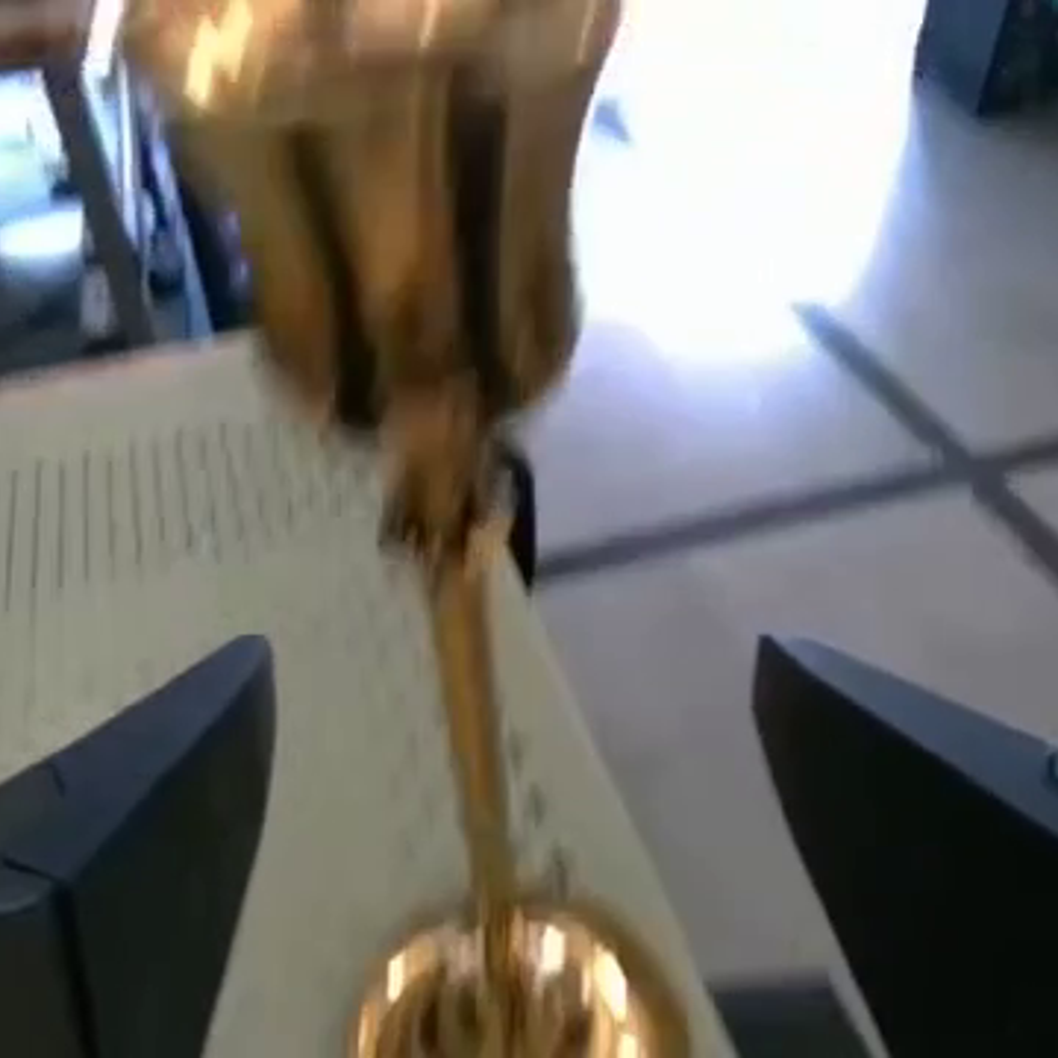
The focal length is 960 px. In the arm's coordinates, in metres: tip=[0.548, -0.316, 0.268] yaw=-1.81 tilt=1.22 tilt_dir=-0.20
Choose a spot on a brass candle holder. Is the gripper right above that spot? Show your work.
Brass candle holder: at (451, 442)
Going straight down, the gripper lands at: (540, 686)
Error right in the image ≈ -0.007 m
Error up in the image ≈ -0.006 m, ignoring height (the point only appears above the landing spot because of the viewpoint)
Image right, in the arm's axes = (cos(yaw), sin(yaw)) = (cos(-1.81), sin(-1.81)) = (-0.237, -0.972)
Image up, in the arm's axes = (-sin(yaw), cos(yaw)) = (0.972, -0.237)
Move = error right × image right + error up × image up = -0.007 × (-0.237, -0.972) + (-0.006) × (0.972, -0.237) = (-0.004, 0.008) m
New position = tip + move = (0.548, -0.316) + (-0.004, 0.008) = (0.544, -0.308) m
Length of the move = √((-0.004)² + 0.008²) = 0.009 m
Lined up (within 0.02 m)? 0.009 < 0.02, so yes
